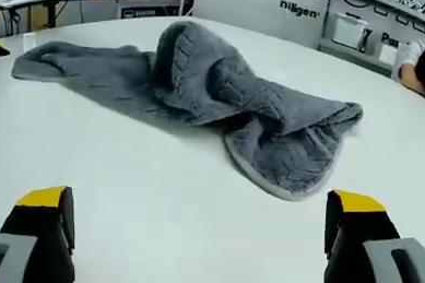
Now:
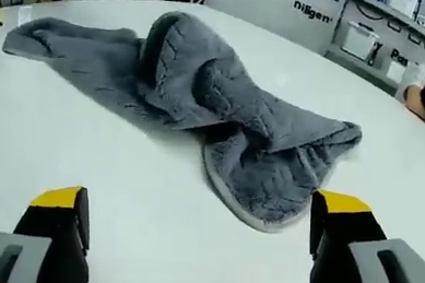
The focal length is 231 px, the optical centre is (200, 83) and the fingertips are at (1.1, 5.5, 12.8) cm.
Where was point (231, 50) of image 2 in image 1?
[234, 50]
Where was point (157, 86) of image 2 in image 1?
[176, 88]
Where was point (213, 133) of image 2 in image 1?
[230, 124]
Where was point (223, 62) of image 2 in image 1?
[230, 61]
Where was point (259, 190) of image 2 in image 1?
[280, 166]
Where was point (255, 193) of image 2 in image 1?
[278, 169]
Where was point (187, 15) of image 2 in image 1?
[192, 23]
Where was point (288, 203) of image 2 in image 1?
[308, 174]
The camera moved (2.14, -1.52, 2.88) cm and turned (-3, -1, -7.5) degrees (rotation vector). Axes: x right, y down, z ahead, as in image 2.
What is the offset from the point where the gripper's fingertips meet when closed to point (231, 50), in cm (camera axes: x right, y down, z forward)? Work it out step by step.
Same point in image 1: (234, 50)
Lens distortion: too large to triangulate
Estimated depth ~ 27.6 cm
Right of the camera = (x - centre x) * depth / focal length = (231 - 200) * 27.6 / 231 = 3.7 cm
Down from the camera = (y - centre y) * depth / focal length = (50 - 83) * 27.6 / 231 = -3.9 cm
Offset = (right, down, depth) - fingertips = (3.7, -3.9, 27.6) - (1.1, 5.5, 12.8) = (2.6, -9.4, 14.8) cm
Would the fingertips close on that exact spot? no
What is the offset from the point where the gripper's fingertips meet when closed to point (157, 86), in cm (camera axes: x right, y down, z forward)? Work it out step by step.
Same point in image 1: (176, 88)
Lens distortion: small
Corrected for the turn = (176, 88) rotated by (3, 1, 7.5) degrees = (180, 73)
Parallax in x = 180 - 157 = 23 px
Pixels from centre = 180 - 200 = -20 px
Depth = (focal length * move right - pixels from centre * move ahead) / parallax = (231 * 2.14 - (-20) * 2.88) / 23 = (494.34 - (-57.6)) / 23 = 551.94 / 23 = 24.0 cm
Right of the camera = (x - centre x) * depth / focal length = (157 - 200) * 24.0 / 231 = -4.5 cm
Down from the camera = (y - centre y) * depth / focal length = (86 - 83) * 24.0 / 231 = 0.3 cm
Offset = (right, down, depth) - fingertips = (-4.5, 0.3, 24.0) - (1.1, 5.5, 12.8) = (-5.6, -5.2, 11.2) cm
Would the fingertips close on that exact spot? no
